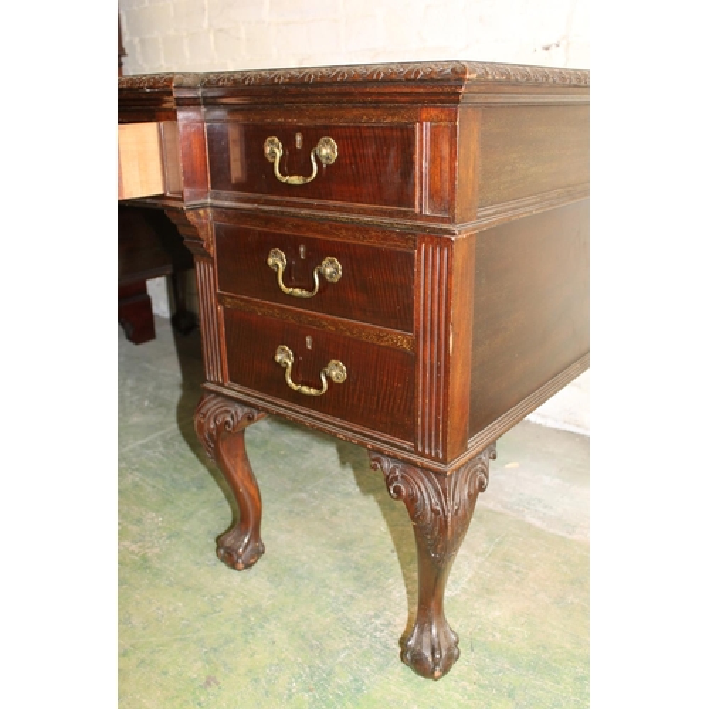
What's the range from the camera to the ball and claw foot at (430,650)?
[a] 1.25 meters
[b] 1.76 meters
b
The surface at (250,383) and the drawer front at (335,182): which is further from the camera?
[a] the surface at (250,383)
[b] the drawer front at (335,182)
a
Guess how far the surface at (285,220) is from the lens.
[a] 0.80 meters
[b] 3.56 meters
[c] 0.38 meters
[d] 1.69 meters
d
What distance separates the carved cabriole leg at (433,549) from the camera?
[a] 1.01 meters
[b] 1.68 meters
b
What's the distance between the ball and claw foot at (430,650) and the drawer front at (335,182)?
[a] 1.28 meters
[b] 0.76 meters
b
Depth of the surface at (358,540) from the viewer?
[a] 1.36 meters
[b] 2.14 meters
b
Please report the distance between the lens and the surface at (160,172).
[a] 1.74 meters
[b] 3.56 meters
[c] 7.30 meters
a
